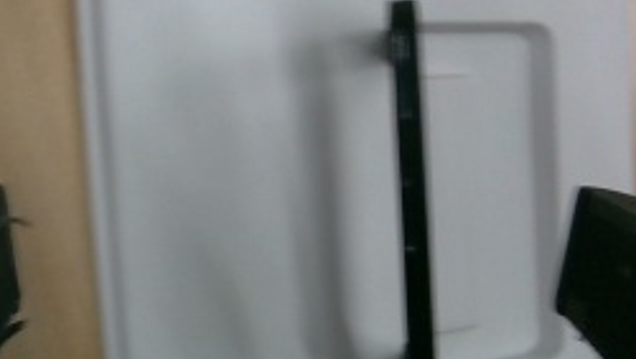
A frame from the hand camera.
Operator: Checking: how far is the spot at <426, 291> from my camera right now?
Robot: Estimated at 12.8 centimeters.
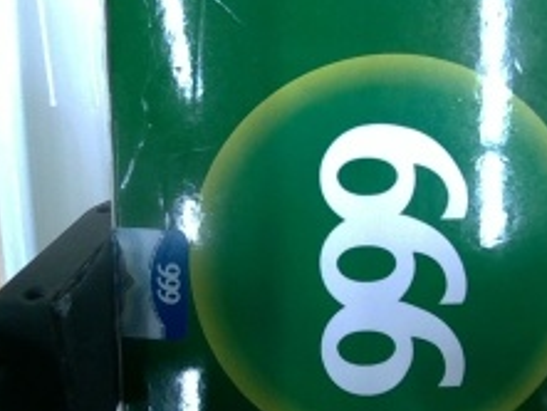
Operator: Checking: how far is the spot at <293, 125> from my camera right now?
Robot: Estimated at 7.2 centimeters.
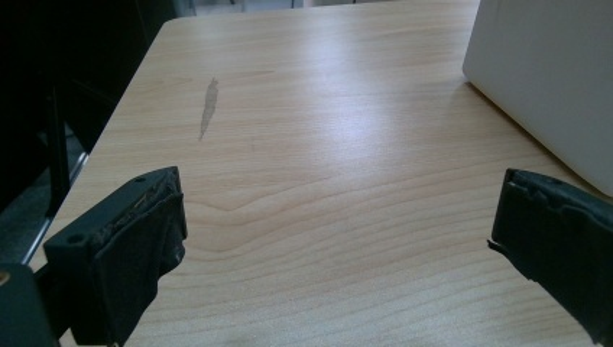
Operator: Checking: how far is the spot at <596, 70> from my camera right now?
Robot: Estimated at 15.8 centimeters.
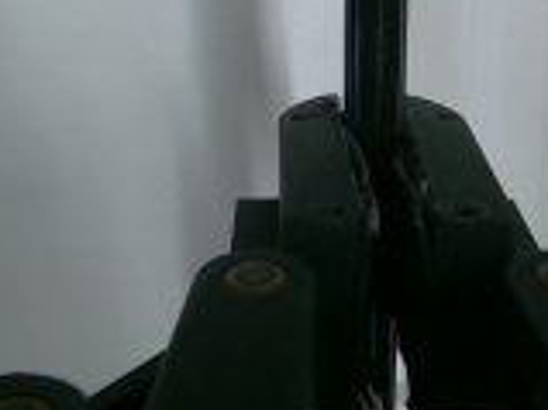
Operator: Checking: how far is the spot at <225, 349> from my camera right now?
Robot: Estimated at 6.6 centimeters.
